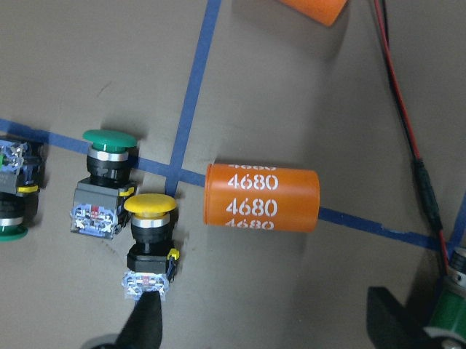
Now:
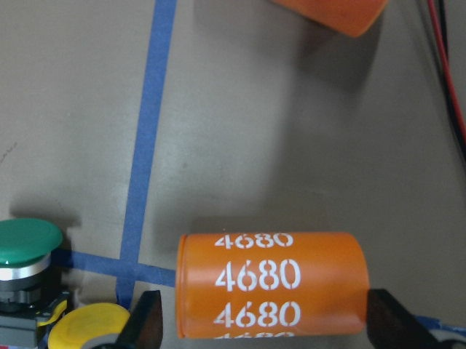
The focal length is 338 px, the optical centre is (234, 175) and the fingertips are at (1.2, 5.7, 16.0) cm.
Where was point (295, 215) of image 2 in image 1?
[285, 144]
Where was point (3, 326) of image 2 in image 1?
[97, 193]
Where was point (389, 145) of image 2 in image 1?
[349, 98]
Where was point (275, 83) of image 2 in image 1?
[280, 54]
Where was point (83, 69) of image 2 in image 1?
[158, 36]
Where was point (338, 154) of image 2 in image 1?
[317, 103]
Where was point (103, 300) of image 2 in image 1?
[155, 192]
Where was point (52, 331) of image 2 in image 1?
[126, 201]
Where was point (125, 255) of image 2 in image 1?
[173, 162]
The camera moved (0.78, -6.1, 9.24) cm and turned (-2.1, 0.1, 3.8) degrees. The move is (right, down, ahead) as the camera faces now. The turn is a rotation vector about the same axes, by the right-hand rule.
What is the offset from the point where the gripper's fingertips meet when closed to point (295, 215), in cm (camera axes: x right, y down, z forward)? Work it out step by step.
Match in image 1: (285, 144)
Lens distortion: small
Without the rotation = (285, 144) rotated by (2.1, -0.1, -3.8) degrees = (282, 128)
Shift in y = 128 - 215 = -87 px
Pixels from centre = 128 - 175 = -47 px
Depth = (focal length * move down - pixels from centre * move ahead) / shift = (338 * (-6.1) - (-47) * 9.24) / (-87) = (-2061.8 - (-434.28)) / (-87) = -1627.52 / (-87) = 18.7 cm
Right of the camera = (x - centre x) * depth / focal length = (295 - 234) * 18.7 / 338 = 3.4 cm
Down from the camera = (y - centre y) * depth / focal length = (215 - 175) * 18.7 / 338 = 2.2 cm
From the fingertips = (right, down, depth) - fingertips = (3.4, 2.2, 18.7) - (1.2, 5.7, 16.0) = (2.2, -3.5, 2.7) cm
Between the fingers? no
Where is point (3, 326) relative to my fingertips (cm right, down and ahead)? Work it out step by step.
Match in image 1: (97, 193)
Lens distortion: small
Without the rotation = (97, 193) rotated by (2.1, -0.1, -3.8) degrees = (98, 190)
Shift in y = 190 - 326 = -136 px
Pixels from centre = 190 - 175 = 15 px
Depth = (focal length * move down - pixels from centre * move ahead) / shift = (338 * (-6.1) - 15 * 9.24) / (-136) = (-2061.8 - 138.6) / (-136) = -2200.4 / (-136) = 16.2 cm
Right of the camera = (x - centre x) * depth / focal length = (3 - 234) * 16.2 / 338 = -11.1 cm
Down from the camera = (y - centre y) * depth / focal length = (326 - 175) * 16.2 / 338 = 7.2 cm
From the fingertips = (right, down, depth) - fingertips = (-11.1, 7.2, 16.2) - (1.2, 5.7, 16.0) = (-12.3, 1.5, 0.2) cm
Between the fingers? no
